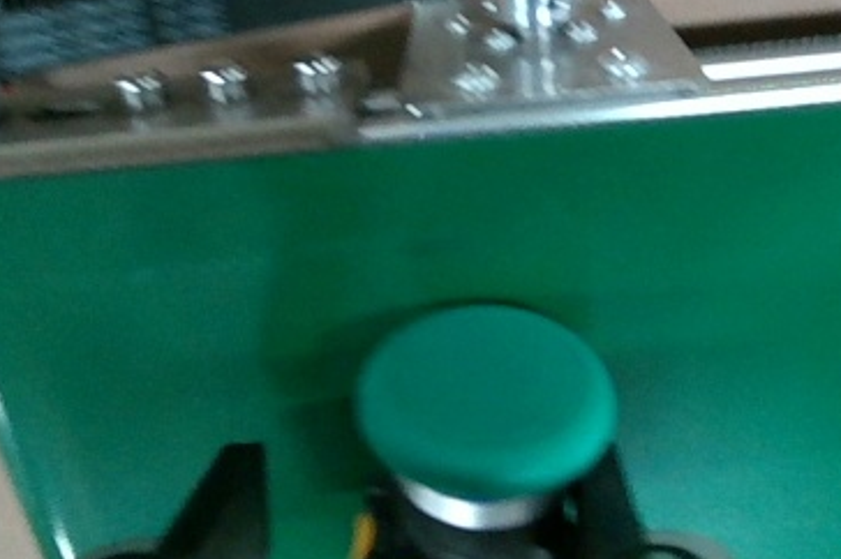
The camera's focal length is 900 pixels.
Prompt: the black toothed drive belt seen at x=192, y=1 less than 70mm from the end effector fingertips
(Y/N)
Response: N.

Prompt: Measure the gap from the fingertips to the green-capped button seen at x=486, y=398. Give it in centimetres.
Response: Measured from the fingertips, the green-capped button seen at x=486, y=398 is 3.6cm away.

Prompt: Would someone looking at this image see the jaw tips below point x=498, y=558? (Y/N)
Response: N.

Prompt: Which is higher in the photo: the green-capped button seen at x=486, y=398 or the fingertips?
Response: In the photo, the green-capped button seen at x=486, y=398 appears higher than the fingertips.

